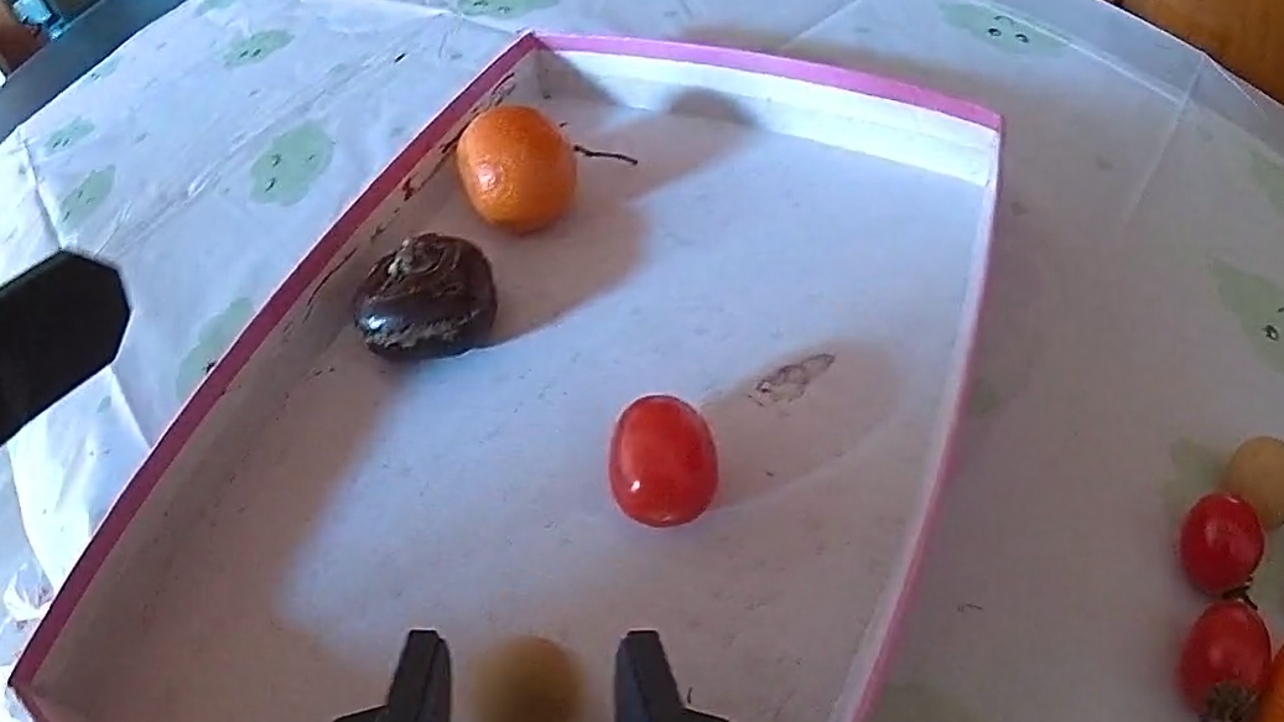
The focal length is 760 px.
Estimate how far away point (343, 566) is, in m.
0.198
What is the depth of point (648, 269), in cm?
23.0
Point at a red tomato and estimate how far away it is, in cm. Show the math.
Pixel: (665, 462)
Opposite edges: (663, 395), (663, 528)
Span in pixels = 528 - 395 = 133 px
Actual span ≈ 3.1 cm
Distance from the camera = focal length × actual span / span in pixels = 760 × 3.1 / 133 = 17.7 cm
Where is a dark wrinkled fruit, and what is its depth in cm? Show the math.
Pixel: (424, 296)
Opposite edges: (356, 306), (495, 286)
Span in pixels = √((495 - 356)² + (306 - 286)²) = 140 px
Actual span ≈ 4.1 cm
Distance from the camera = focal length × actual span / span in pixels = 760 × 4.1 / 140 = 22.3 cm
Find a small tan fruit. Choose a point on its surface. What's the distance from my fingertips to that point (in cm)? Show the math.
Where the fingertips would meet: at (538, 659), depth ≈ 12.9 cm
Small tan fruit: at (529, 691), depth ≈ 16.9 cm
Forward = object depth - fingertip depth = 16.9 - 12.9 = 4.0 cm
Right of the fingertips ≈ -0.2 cm
Down from the fingertips ≈ 1.9 cm
Distance = √(forward² + right² + down²) = √(4.0² + (-0.2)² + 1.9²) = 4.4 cm
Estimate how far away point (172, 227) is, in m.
0.325
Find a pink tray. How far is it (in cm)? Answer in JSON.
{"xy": [837, 494], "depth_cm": 17.8}
